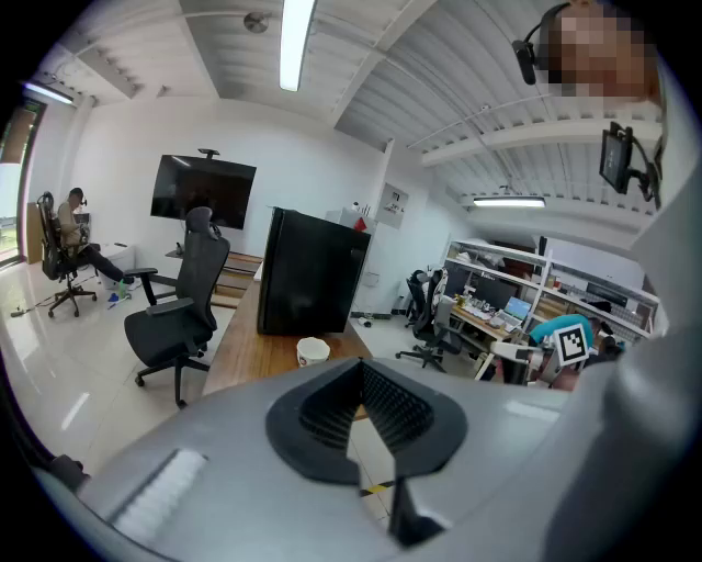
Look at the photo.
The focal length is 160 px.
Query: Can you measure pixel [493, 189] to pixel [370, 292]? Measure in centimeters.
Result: Somewhere around 303 cm.
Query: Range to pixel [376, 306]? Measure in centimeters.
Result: I'd estimate 274 cm.
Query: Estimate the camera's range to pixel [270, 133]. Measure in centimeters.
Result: The camera is 158 cm from pixel [270, 133].
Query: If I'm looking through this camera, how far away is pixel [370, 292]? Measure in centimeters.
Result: I'd estimate 261 cm.
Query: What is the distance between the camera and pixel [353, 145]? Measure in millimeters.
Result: It's roughly 2029 mm from the lens.
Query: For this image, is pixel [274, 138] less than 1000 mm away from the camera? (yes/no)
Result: No
